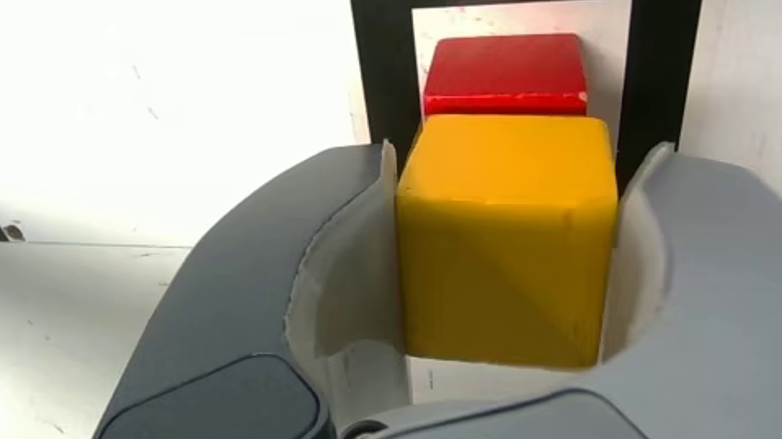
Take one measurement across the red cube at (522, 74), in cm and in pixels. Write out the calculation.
Real span ≈ 3.9 cm
Endpoints: (428, 76), (583, 74)
Apparent span = √((583 - 428)² + (76 - 74)²) = 155 px
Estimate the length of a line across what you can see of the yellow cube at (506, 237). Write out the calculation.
Real span ≈ 5.2 cm
Endpoints: (506, 116), (506, 363)
Apparent span = 363 - 116 = 247 px
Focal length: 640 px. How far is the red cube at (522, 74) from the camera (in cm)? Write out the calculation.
Depth = focal length × real span / apparent span = 640 × 3.9 / 155 = 16.1 cm
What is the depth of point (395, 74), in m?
0.199
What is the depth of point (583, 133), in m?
0.131
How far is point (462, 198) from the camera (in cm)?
11.5
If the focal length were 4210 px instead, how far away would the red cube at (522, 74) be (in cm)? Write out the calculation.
Depth = focal length × real span / apparent span = 4210 × 3.9 / 155 = 105.9 cm
